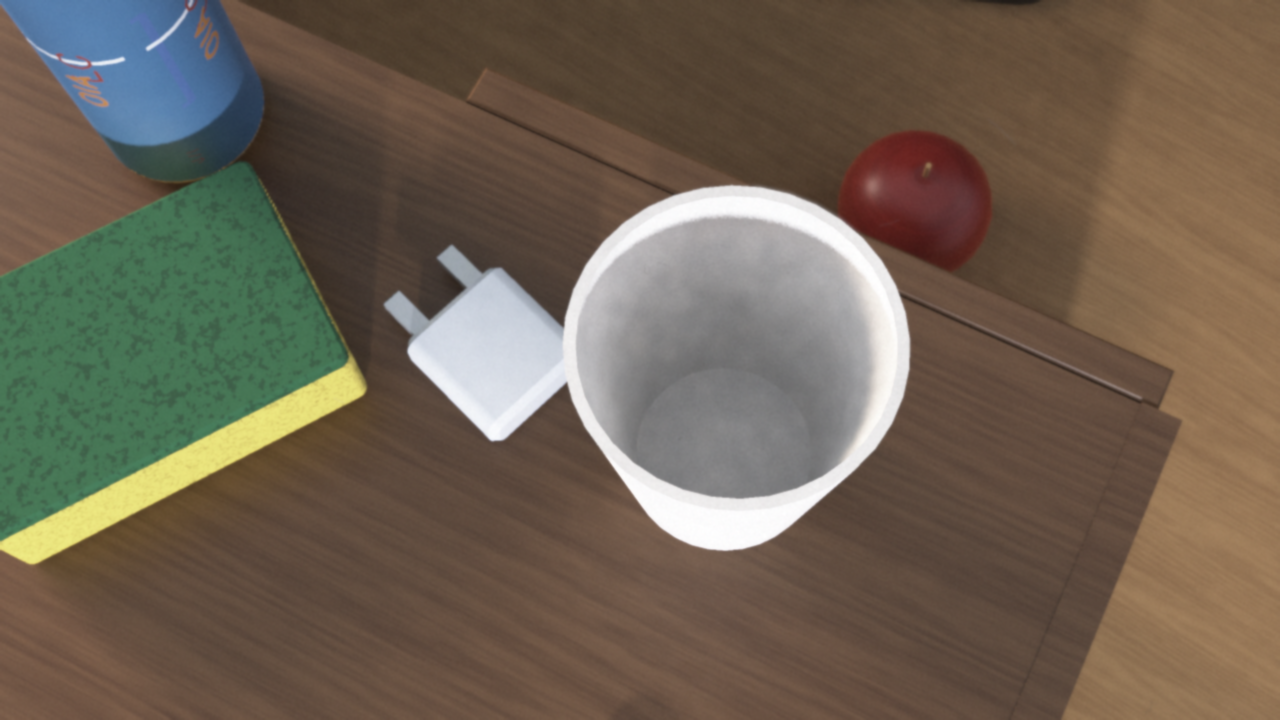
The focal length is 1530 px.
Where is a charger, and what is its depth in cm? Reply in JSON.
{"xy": [486, 347], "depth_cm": 45.9}
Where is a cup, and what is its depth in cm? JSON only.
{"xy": [735, 359], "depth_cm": 46.0}
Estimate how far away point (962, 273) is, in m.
0.758
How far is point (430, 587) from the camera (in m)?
0.450
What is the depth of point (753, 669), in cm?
44.0
